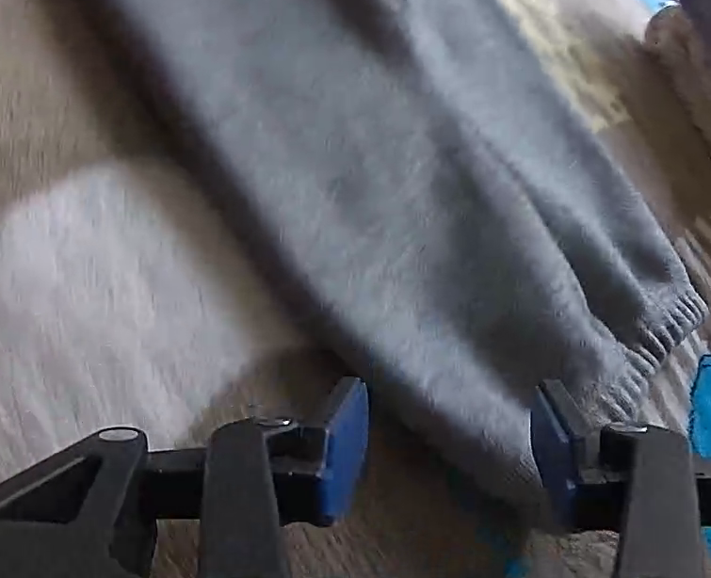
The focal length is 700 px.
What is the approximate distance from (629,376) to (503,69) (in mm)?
167

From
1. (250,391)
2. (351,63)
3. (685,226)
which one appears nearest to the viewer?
(250,391)

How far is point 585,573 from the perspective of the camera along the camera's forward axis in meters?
0.208

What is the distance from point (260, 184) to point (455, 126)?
104 millimetres

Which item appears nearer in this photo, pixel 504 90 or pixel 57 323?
pixel 57 323

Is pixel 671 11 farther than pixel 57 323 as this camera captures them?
Yes

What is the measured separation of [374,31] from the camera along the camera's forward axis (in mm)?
267

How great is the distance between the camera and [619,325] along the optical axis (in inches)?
10.42

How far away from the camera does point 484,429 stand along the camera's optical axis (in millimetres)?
196

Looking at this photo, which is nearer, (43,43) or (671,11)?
(43,43)

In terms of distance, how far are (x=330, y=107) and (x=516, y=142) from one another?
99mm

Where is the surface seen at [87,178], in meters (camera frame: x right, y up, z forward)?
(-0.073, 0.028, 0.178)

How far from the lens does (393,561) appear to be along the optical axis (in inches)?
6.87

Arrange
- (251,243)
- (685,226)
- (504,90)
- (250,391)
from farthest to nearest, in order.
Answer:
(685,226), (504,90), (251,243), (250,391)

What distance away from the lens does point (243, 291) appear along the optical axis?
19.0cm

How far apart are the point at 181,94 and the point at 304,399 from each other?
0.096 meters

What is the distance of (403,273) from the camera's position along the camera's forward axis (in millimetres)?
224

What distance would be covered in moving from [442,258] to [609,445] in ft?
0.487

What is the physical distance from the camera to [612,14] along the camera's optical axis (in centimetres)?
51.9

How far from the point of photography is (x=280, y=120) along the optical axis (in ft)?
0.722

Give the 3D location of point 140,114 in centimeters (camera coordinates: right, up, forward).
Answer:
(-6.5, 5.0, 19.7)

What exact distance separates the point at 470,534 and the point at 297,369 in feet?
0.224

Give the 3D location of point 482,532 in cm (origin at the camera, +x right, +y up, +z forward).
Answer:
(3.5, -7.2, 19.4)
